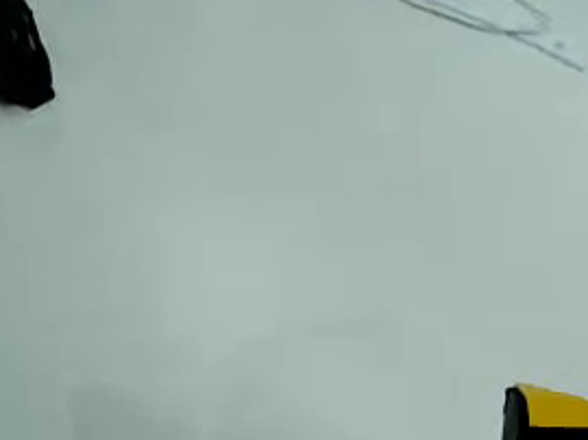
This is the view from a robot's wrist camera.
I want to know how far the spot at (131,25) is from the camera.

I'd estimate 38.5 cm.

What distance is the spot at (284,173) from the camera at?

Looks like 26.9 cm.

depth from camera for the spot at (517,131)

Close to 30.6 cm.

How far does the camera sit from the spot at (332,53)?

The camera is 35.8 cm from the spot at (332,53).

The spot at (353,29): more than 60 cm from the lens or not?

no

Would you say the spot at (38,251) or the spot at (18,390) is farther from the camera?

It would be the spot at (38,251).

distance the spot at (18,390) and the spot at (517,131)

It's about 34.5 cm.

